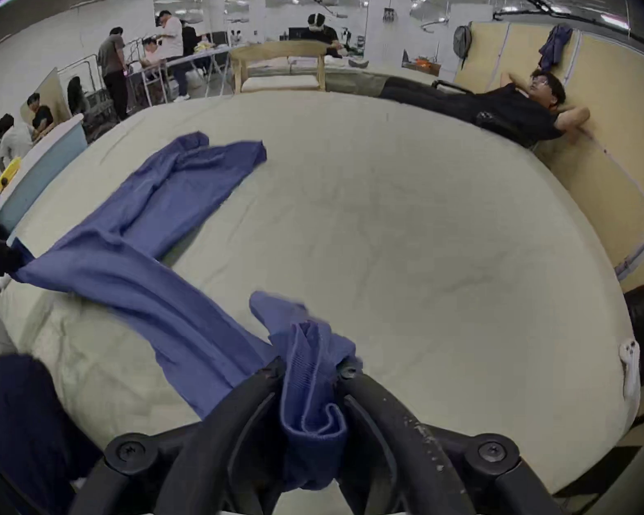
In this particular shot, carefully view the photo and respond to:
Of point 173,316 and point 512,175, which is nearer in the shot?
point 173,316

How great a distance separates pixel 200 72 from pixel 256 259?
17.375 feet

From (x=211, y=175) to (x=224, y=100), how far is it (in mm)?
625

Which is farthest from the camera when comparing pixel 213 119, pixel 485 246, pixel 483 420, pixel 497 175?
pixel 213 119

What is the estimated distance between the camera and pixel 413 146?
1.689ft

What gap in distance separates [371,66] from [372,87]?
1.523 feet

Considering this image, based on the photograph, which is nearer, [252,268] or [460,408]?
[460,408]

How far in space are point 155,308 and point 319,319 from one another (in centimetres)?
17.5

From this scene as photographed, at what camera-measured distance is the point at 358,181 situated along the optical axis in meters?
0.396

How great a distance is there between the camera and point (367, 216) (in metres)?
0.340

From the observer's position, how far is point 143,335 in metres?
0.199

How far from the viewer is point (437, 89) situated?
105.1 centimetres

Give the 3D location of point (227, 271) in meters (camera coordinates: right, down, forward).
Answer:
(-0.116, 0.017, 0.271)

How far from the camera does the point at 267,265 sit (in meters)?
0.279

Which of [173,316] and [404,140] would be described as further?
[404,140]

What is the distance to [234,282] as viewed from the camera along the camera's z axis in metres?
0.262

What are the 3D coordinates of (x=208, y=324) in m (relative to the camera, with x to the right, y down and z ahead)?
(-0.102, 0.060, 0.189)

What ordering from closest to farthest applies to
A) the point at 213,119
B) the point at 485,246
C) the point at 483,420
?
the point at 483,420, the point at 485,246, the point at 213,119

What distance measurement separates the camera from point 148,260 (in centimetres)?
21.5

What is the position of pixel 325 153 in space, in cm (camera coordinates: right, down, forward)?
(0.7, -21.6, 45.3)

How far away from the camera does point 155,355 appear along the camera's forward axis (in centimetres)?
18.7

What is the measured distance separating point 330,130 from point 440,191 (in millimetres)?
318

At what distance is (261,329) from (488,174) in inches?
24.39
